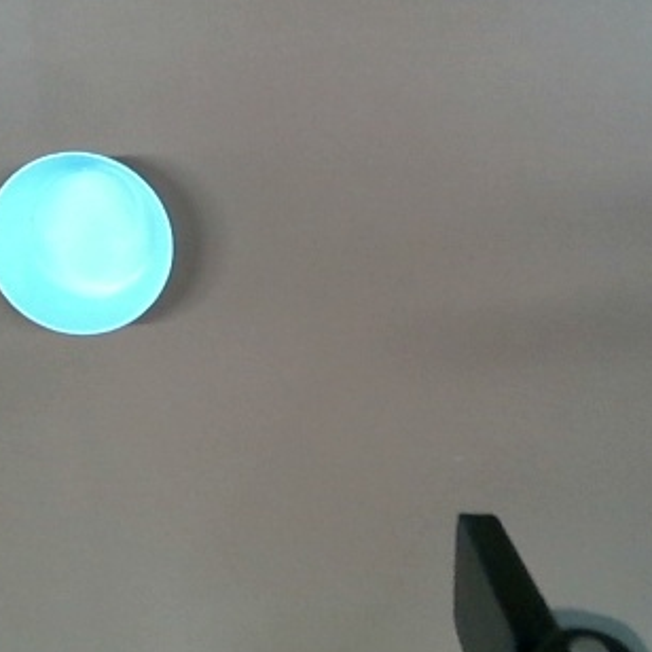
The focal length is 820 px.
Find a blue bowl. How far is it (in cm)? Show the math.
Pixel: (77, 229)
Edge pixels: (79, 153), (79, 333)
Apparent size = 333 - 153 = 180 px
Real size ≈ 12.0 cm
Distance = focal length * real size / apparent size = 820 * 12.0 / 180 = 54.7 cm
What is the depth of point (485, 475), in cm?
58.5
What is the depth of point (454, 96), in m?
0.541
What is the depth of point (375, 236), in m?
0.558
